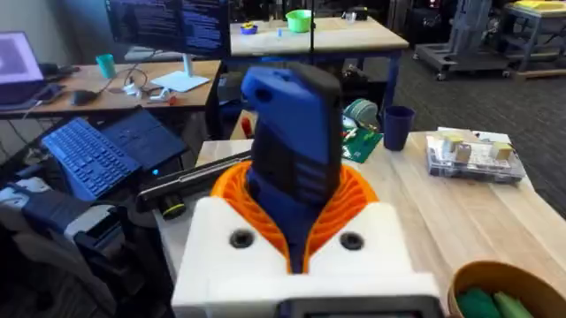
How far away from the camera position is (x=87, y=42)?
297.0 cm

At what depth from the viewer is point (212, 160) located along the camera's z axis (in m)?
0.839

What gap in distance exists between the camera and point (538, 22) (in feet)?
10.899

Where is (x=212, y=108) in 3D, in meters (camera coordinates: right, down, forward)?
(-0.357, -0.223, 1.558)

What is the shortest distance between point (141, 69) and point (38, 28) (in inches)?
60.43

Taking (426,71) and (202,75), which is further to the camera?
(426,71)

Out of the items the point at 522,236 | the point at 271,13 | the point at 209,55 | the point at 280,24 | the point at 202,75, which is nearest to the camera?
the point at 522,236

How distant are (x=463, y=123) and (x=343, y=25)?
126.7 cm

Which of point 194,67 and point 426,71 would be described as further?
point 426,71

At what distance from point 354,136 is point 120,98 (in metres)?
1.061

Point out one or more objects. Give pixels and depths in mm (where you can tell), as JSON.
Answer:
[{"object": "bucket", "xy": [500, 287], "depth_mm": 445}, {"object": "screwdriver", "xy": [292, 151]}]

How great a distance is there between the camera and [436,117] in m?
2.754

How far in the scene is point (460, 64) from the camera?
3467mm

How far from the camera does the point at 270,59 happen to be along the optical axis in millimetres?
1999

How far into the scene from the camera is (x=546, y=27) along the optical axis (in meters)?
3.463

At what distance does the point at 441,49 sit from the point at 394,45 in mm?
2250

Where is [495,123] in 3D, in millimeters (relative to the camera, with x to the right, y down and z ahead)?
(1707, -256, 2642)

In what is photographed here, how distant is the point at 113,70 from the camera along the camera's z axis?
1.630 metres
